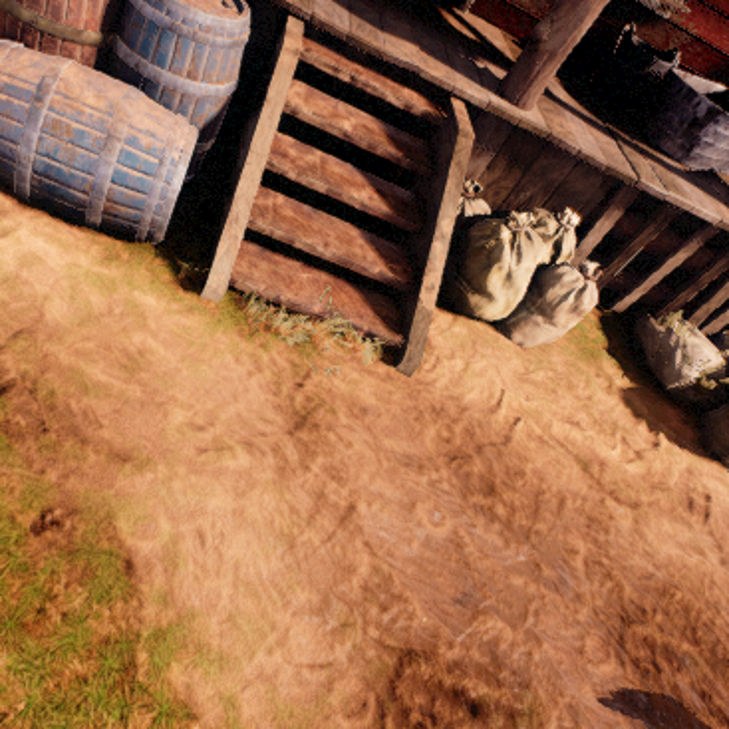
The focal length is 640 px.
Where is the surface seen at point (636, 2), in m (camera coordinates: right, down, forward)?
(2.20, -3.00, 5.91)

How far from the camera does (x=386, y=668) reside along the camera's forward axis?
2436 millimetres

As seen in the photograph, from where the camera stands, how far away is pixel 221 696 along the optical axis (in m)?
2.04

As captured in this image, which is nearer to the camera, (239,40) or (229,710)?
(229,710)

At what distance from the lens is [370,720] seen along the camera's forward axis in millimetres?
2285

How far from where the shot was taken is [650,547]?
383 cm

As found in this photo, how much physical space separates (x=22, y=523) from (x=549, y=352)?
3.75 metres

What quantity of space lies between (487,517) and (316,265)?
174 cm

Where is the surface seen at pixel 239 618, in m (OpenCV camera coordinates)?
(-0.46, 0.92, 2.22)

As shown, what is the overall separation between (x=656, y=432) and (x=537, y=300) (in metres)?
1.25

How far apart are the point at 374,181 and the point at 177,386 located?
6.56 feet

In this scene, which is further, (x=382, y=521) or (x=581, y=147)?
(x=581, y=147)

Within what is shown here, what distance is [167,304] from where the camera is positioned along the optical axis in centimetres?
303

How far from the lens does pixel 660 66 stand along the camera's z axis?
5.70 metres

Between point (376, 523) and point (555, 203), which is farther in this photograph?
point (555, 203)

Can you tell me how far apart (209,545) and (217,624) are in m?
0.29

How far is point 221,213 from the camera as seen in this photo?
12.2ft

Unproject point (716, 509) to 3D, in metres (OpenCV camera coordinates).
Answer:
(2.20, 0.95, 4.45)

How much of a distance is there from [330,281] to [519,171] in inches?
75.6

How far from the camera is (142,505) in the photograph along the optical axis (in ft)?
7.37

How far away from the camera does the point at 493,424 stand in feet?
12.6

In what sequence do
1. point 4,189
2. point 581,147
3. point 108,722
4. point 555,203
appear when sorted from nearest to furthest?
1. point 108,722
2. point 4,189
3. point 581,147
4. point 555,203

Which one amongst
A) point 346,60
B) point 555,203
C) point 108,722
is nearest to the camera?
point 108,722
